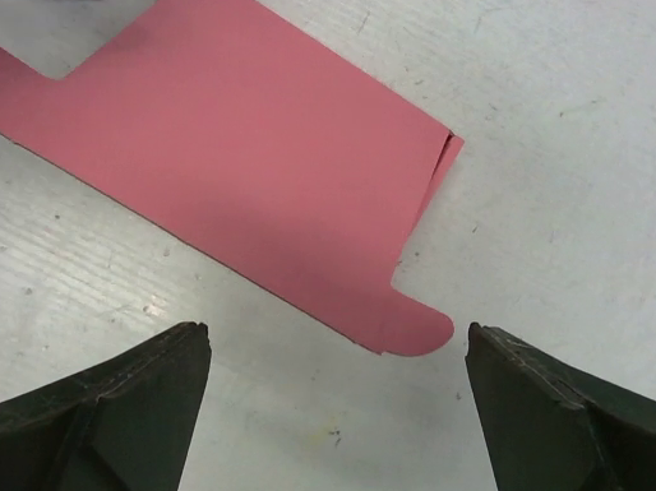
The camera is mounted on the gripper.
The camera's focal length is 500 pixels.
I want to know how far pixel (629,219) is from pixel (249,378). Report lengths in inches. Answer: Roughly 7.7 in.
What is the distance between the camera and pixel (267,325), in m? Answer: Roughly 0.226 m from the viewpoint.
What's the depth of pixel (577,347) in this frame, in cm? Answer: Roughly 24.2 cm from the viewpoint.
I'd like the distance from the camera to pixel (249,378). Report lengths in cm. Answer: 22.6 cm or so.
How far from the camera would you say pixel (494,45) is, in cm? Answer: That's 22.9 cm.
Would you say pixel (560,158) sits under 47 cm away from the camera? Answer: Yes
